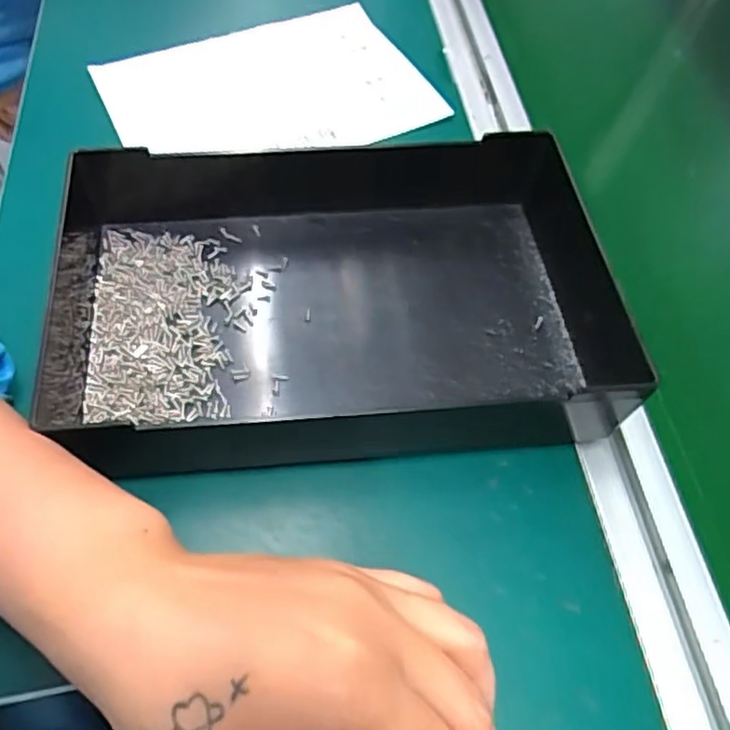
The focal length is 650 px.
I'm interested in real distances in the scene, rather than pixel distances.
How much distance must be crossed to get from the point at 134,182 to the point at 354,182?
0.121m

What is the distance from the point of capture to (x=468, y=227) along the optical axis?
1.276 feet

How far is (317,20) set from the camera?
503mm

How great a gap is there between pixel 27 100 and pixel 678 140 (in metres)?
1.000

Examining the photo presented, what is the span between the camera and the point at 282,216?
0.379 m

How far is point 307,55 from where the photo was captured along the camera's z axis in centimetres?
49.6

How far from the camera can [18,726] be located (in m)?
0.256

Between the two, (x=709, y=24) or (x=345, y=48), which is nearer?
(x=345, y=48)

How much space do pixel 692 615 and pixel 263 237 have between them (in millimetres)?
282

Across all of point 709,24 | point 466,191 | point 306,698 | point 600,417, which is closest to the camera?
point 306,698

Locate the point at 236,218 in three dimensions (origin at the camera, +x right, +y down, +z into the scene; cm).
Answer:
(-7.5, -8.5, 37.4)

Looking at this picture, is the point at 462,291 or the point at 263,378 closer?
the point at 263,378

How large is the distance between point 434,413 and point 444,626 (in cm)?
9.8

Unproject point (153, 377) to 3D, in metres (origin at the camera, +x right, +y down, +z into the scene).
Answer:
(-0.104, 0.006, 0.312)

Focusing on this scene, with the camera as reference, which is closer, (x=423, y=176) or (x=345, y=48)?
(x=423, y=176)

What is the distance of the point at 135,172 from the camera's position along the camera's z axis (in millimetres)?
344

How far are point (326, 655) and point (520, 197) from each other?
1.020ft

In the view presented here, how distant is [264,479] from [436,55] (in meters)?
0.372

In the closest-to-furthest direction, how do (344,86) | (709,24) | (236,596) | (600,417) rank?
(236,596) → (600,417) → (344,86) → (709,24)

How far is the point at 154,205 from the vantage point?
14.27 inches

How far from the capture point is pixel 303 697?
0.505 ft

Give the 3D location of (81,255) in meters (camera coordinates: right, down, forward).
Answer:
(-0.156, -0.060, 0.349)

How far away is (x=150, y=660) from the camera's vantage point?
0.165 metres
